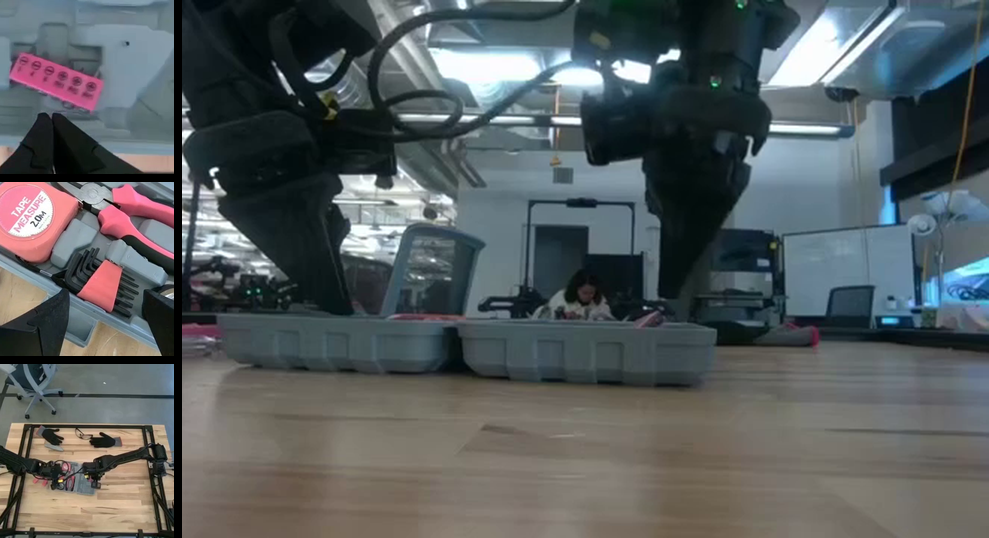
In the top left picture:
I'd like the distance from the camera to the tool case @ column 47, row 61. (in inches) Looks like 5.0 in.
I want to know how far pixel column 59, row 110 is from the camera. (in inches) Somewhere near 5.5 in.
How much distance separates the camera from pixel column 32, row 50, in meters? That's 0.132 m.
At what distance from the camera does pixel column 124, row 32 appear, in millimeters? Roughly 136 mm.
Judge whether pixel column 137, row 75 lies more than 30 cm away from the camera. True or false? False.
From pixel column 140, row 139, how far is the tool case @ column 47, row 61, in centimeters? The distance is about 7.0 cm.
